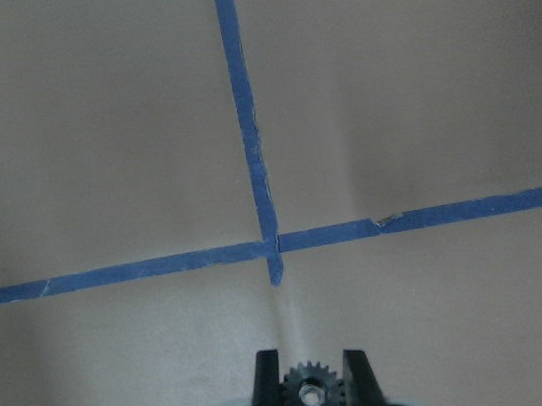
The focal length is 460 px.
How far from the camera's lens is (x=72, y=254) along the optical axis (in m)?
0.269

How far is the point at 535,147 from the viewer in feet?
0.750

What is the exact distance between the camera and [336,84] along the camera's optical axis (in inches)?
9.44

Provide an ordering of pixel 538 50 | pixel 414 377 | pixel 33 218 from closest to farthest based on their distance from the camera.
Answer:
pixel 538 50, pixel 414 377, pixel 33 218

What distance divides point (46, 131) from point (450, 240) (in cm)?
23.1

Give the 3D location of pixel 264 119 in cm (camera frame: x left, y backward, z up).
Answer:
(0.4, -24.7, 4.5)

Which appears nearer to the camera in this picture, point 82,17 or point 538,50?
point 538,50

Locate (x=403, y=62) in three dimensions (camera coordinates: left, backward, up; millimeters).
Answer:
(-67, -234, 71)

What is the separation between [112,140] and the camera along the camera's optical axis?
0.260m

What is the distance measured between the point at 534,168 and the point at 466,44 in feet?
0.233

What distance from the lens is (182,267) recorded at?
260 mm

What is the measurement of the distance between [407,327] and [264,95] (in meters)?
0.146

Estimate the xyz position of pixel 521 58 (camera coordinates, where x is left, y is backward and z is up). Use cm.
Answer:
(-12.3, -22.6, 7.1)

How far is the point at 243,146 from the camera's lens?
249mm

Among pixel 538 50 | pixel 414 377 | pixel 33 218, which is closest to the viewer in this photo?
pixel 538 50

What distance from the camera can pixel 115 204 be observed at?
0.263 metres

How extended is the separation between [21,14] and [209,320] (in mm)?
202

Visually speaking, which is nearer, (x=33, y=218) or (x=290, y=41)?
(x=290, y=41)

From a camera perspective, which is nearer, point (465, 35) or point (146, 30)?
point (465, 35)

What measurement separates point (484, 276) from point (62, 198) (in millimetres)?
236

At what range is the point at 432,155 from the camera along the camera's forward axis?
236 mm

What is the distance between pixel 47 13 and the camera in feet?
0.849

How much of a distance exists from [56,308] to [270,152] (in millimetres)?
158
